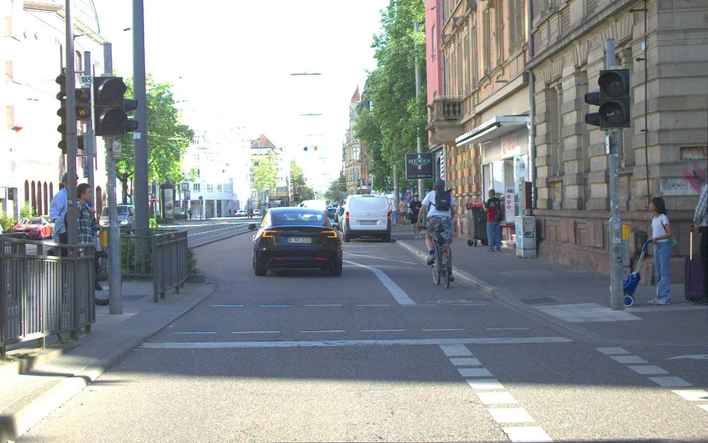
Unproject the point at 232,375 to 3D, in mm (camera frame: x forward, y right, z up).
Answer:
(10609, -1000, -1318)

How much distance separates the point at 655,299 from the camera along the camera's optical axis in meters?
17.6

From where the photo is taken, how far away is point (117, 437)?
26.1 feet

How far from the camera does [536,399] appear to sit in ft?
30.4

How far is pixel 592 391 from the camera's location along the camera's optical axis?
9.57 meters

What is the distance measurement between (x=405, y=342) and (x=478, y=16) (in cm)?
3412

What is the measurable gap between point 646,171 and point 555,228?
893cm

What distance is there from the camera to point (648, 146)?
835 inches

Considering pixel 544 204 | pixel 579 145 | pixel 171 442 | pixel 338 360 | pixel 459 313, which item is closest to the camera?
pixel 171 442

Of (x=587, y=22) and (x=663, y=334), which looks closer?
(x=663, y=334)

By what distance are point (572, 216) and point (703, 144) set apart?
27.6ft

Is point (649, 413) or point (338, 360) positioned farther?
point (338, 360)

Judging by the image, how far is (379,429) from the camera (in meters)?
8.10

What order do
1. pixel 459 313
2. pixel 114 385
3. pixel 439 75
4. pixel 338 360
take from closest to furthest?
pixel 114 385, pixel 338 360, pixel 459 313, pixel 439 75

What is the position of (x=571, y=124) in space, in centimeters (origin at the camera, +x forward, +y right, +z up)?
(2886, 503, 209)

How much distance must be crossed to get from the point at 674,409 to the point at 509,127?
25.8 meters

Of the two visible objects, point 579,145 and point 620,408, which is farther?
point 579,145

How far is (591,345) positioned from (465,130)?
35.6m

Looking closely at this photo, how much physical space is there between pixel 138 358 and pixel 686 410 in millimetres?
5320

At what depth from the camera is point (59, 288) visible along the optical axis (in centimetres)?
1182

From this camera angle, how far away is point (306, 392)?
9.60 meters

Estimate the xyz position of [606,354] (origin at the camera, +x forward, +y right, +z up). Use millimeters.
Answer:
(11718, 2368, -1269)

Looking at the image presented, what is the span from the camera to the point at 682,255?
659 inches
